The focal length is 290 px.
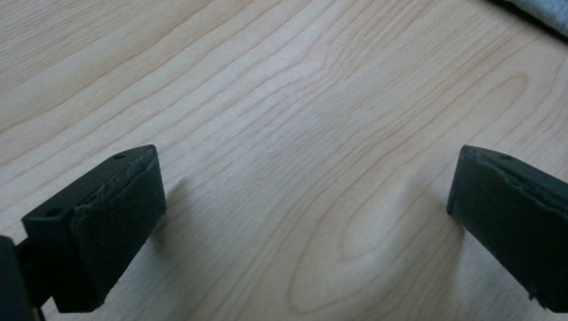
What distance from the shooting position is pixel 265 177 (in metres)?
0.10

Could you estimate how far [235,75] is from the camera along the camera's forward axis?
0.12 metres

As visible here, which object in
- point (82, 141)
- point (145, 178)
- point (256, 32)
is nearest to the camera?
point (145, 178)

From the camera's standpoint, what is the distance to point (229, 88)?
11.3 cm

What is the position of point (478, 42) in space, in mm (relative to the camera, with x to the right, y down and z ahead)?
(83, -51, 124)

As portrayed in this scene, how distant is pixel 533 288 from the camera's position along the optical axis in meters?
0.06

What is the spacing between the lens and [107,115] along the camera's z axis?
0.11 metres

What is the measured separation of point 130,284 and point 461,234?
0.10 meters

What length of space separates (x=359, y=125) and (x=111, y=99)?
9.5 centimetres

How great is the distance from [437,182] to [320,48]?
0.07m

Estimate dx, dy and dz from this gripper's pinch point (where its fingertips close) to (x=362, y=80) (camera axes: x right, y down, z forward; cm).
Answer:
(2.1, -3.4, 0.3)

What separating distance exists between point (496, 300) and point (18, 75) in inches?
7.36

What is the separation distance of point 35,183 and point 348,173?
10.7 centimetres

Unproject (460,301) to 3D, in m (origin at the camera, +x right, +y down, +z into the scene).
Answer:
(0.052, 0.041, 0.084)

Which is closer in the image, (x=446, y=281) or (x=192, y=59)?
(x=446, y=281)

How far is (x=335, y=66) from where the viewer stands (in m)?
0.12

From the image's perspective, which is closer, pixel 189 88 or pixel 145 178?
pixel 145 178

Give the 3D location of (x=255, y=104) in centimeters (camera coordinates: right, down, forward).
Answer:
(-1.1, -2.1, 11.0)

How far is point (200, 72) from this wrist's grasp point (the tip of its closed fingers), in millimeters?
57

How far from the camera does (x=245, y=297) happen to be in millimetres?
84

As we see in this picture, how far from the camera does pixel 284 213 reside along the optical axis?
0.309ft

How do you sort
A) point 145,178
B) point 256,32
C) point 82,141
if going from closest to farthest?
1. point 145,178
2. point 82,141
3. point 256,32

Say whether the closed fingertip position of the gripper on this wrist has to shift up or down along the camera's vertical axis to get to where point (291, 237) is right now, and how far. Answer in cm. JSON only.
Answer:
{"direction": "down", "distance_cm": 2.2}

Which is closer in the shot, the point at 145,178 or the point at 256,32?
the point at 145,178

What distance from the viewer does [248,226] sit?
0.304 feet

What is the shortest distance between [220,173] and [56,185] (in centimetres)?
5.5

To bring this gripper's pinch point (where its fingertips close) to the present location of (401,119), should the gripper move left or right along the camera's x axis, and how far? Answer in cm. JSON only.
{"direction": "right", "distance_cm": 3.4}
